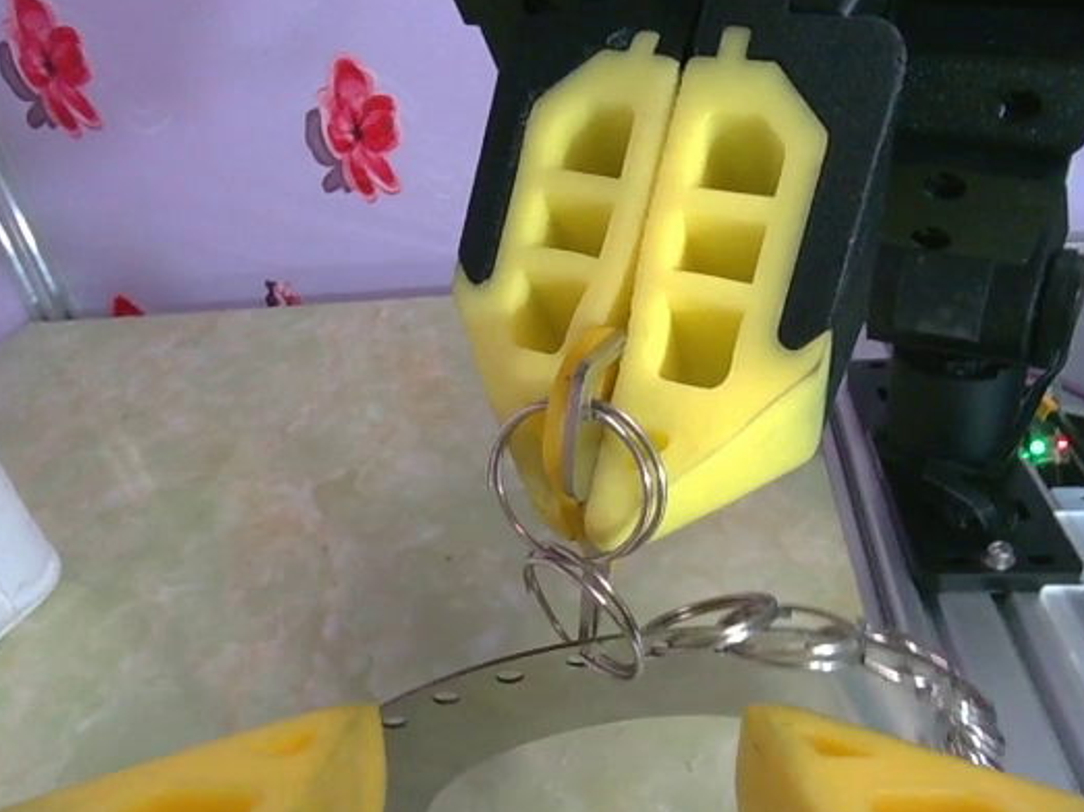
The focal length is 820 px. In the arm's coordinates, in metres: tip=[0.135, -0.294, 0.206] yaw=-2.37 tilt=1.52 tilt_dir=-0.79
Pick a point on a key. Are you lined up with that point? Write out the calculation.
Key: pixel (583, 386)
Going straight down, the gripper lands: below the image
Offset right in the image ≈ 0.007 m
Offset up in the image ≈ 0.027 m
Image right, in the arm's axes = (cos(yaw), sin(yaw)) = (cos(-2.37), sin(-2.37)) = (-0.717, -0.697)
Image up, in the arm's axes = (-sin(yaw), cos(yaw)) = (0.697, -0.717)
Move = offset right × image right + offset up × image up = 0.007 × (-0.717, -0.697) + 0.027 × (0.697, -0.717) = (0.014, -0.024) m
Target = tip + move = (0.135, -0.294) + (0.014, -0.024) = (0.149, -0.318) m
Distance to move = √(0.014² + (-0.024)²) = 0.028 m
Lined up (within 0.02 m)? 0.028 ≥ 0.02, so no
